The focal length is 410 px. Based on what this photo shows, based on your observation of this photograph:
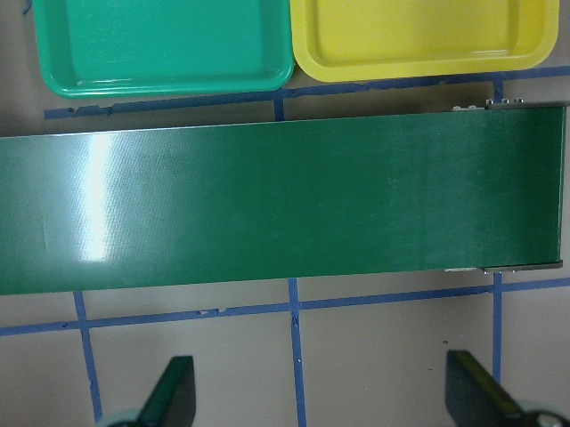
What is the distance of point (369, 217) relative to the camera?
390 mm

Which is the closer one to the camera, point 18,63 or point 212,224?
point 212,224

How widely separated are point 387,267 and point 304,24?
0.819 feet

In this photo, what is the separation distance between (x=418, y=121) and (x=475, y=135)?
0.181 ft

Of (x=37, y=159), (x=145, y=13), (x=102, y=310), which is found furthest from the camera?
(x=102, y=310)

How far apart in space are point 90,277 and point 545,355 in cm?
52.4

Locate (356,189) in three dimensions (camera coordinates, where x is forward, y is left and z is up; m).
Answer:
(0.386, -0.062, 0.020)

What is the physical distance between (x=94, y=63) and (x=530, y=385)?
0.625m

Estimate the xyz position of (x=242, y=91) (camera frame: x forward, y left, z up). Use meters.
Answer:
(0.414, 0.048, 0.121)

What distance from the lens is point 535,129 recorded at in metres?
0.380

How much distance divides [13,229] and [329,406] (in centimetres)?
39.8

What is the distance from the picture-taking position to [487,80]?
0.440 metres

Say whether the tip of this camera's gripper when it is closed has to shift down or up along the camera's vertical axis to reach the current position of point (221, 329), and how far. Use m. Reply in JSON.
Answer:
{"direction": "down", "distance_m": 0.079}

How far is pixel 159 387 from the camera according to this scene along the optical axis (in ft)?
0.398

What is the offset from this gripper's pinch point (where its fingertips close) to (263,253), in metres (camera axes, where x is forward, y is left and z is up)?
(0.234, 0.037, 0.020)

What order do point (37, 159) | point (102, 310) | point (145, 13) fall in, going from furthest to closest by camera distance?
point (102, 310)
point (145, 13)
point (37, 159)

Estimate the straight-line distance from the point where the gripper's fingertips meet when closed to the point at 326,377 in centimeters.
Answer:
36.6

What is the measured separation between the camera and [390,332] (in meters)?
0.487

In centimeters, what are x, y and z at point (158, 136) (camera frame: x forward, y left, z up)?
(37.7, 12.1, 6.8)

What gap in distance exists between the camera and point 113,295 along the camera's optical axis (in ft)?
1.547

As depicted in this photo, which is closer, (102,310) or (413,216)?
(413,216)

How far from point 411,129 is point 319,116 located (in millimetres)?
107

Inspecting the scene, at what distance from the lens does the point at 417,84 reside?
43.9 cm

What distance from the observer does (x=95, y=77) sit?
1.408ft

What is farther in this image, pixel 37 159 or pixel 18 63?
pixel 18 63

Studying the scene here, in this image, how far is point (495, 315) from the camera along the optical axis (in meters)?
0.486

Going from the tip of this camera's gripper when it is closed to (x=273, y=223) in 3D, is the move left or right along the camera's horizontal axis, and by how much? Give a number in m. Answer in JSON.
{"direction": "left", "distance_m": 0.026}
